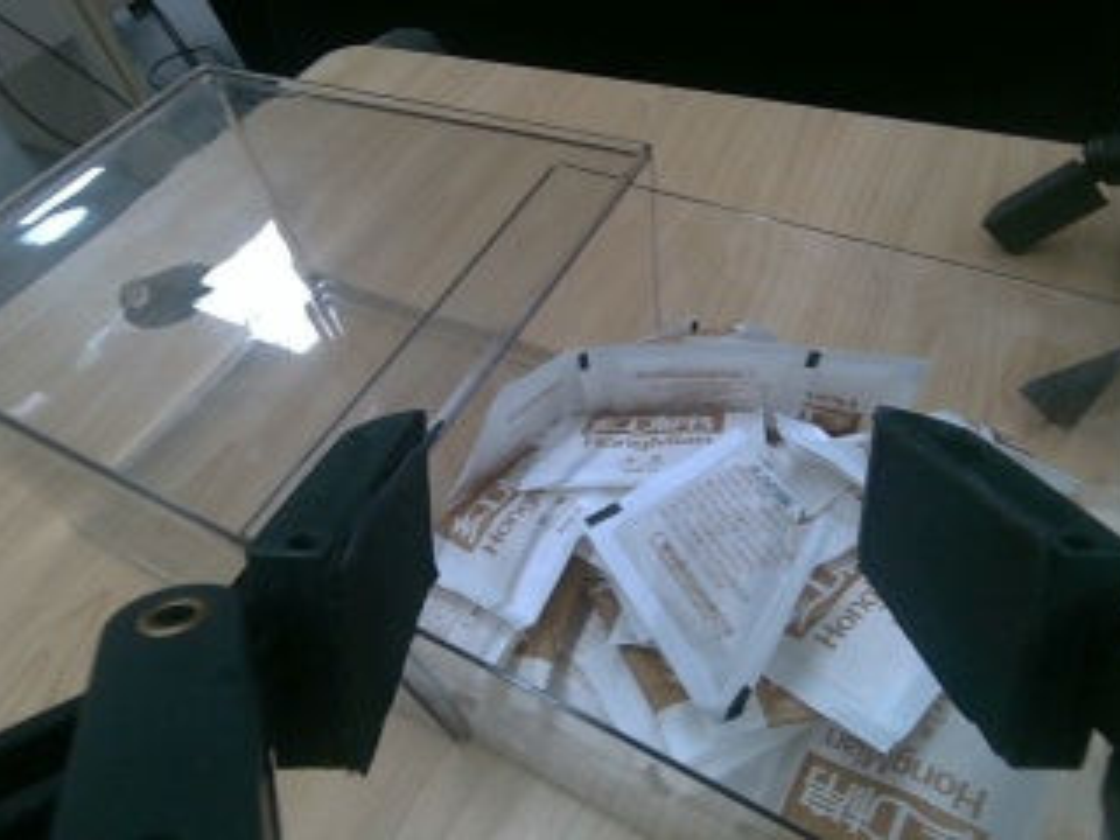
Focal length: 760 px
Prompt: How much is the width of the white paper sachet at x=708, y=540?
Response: 46 mm

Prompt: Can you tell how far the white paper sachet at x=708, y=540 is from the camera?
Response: 182 mm

